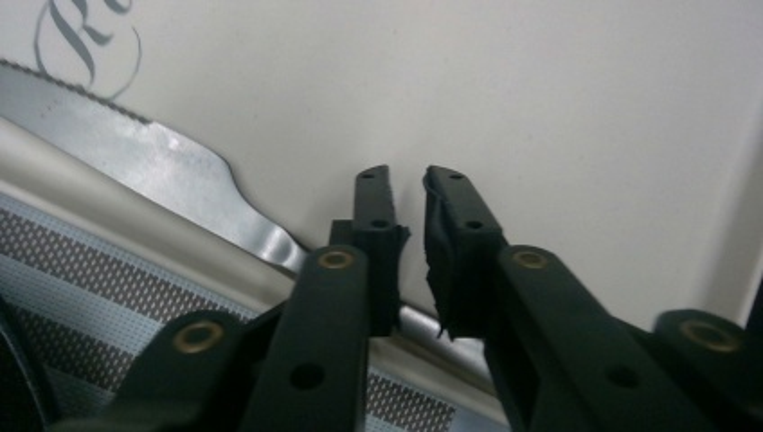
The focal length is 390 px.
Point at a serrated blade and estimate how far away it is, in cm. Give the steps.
Location: (134, 148)
Edge pixels: (135, 191), (168, 130)
Apparent span = √((168 − 135)² + (191 − 130)²) = 69 px
Real span ≈ 2.1 cm
Depth = focal length × real span / apparent span = 390 × 2.1 / 69 = 11.9 cm
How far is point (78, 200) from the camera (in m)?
0.11
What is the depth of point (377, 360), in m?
0.12
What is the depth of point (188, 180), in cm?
11.6
